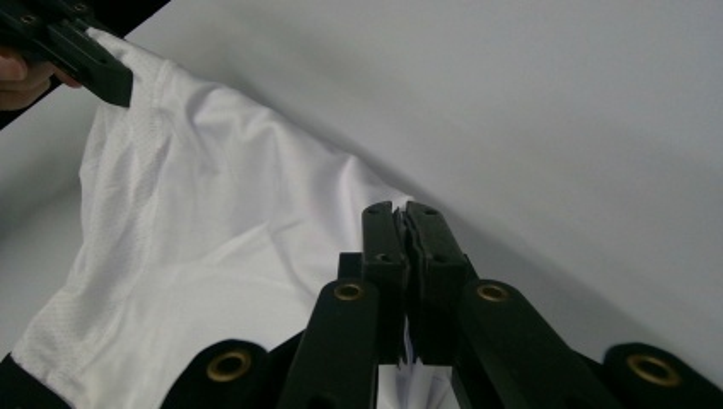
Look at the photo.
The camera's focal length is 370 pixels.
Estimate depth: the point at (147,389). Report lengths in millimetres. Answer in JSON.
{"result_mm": 167}
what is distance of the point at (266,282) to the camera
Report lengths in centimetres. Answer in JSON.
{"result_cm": 17.2}
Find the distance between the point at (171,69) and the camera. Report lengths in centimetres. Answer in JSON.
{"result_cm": 18.7}
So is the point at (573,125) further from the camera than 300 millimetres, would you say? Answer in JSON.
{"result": false}
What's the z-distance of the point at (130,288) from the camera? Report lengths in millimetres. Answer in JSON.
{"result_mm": 200}
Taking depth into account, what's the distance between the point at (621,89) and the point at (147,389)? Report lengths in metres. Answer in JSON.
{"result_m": 0.252}
